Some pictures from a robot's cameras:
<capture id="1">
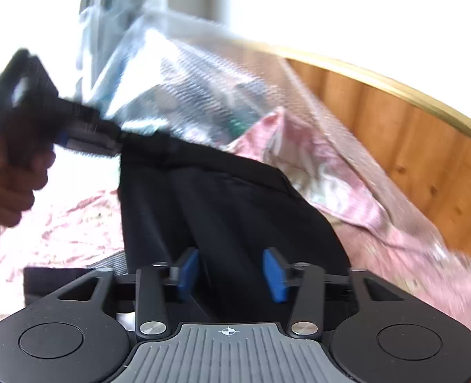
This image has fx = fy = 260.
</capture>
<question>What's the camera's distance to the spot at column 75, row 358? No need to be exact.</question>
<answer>Roughly 41 millimeters</answer>
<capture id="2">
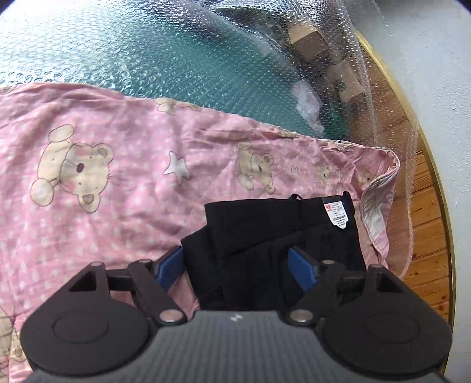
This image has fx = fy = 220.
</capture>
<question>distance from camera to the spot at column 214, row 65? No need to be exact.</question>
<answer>Roughly 266 millimeters</answer>
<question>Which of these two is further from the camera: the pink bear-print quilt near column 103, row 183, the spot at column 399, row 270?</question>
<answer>The spot at column 399, row 270</answer>
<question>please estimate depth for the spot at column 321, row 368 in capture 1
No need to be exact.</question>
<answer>Roughly 43 millimeters</answer>
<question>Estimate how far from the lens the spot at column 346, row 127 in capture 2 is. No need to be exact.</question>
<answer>Roughly 448 millimeters</answer>
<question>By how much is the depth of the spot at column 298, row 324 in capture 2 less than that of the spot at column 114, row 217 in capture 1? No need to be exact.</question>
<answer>273 millimeters</answer>
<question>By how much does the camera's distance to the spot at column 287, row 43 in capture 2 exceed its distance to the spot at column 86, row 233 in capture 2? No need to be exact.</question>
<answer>Roughly 257 millimeters</answer>
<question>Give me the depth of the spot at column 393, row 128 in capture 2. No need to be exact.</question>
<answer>Roughly 419 millimeters</answer>
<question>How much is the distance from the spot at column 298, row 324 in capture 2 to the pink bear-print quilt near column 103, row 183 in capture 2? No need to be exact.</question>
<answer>Roughly 134 millimeters</answer>
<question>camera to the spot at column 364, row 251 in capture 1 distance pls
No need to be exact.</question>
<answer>Roughly 306 millimeters</answer>
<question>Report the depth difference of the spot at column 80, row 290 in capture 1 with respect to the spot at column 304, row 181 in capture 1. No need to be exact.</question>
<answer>Roughly -292 millimeters</answer>
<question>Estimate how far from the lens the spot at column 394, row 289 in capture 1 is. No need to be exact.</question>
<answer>Roughly 72 millimeters</answer>
